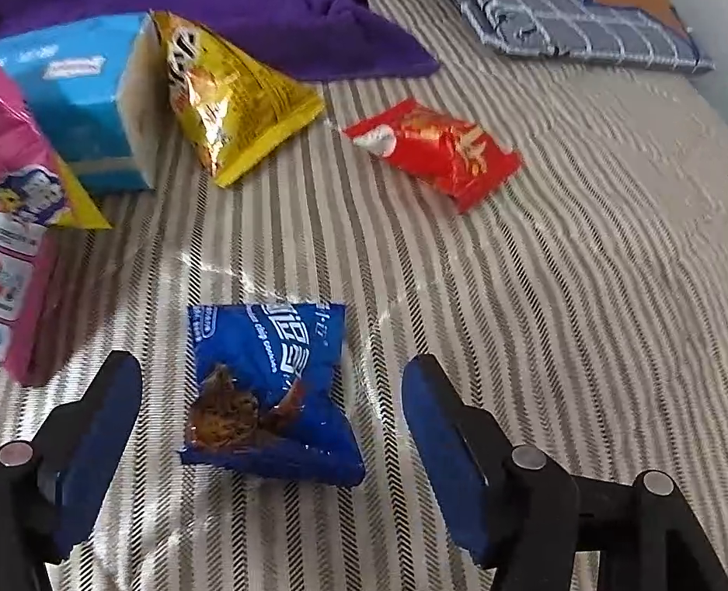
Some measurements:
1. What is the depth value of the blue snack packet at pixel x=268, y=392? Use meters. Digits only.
0.139
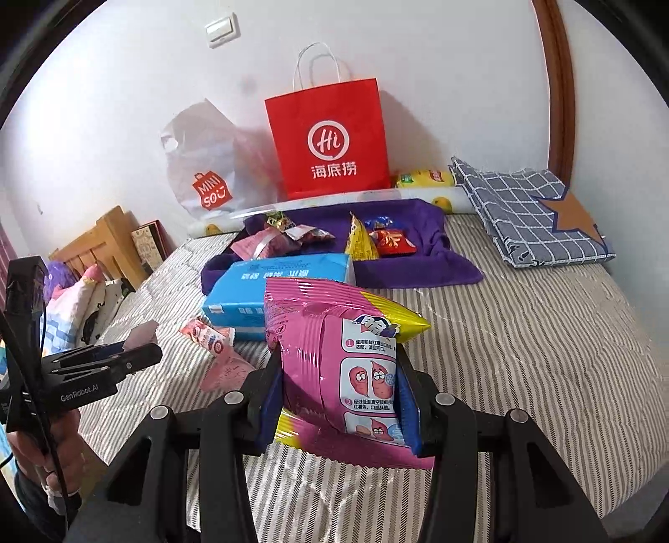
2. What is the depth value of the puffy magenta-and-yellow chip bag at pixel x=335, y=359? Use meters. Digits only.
0.100
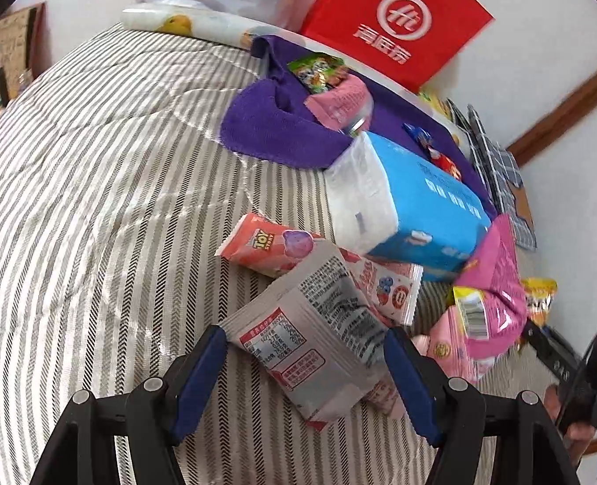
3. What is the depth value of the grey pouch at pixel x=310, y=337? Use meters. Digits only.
0.112
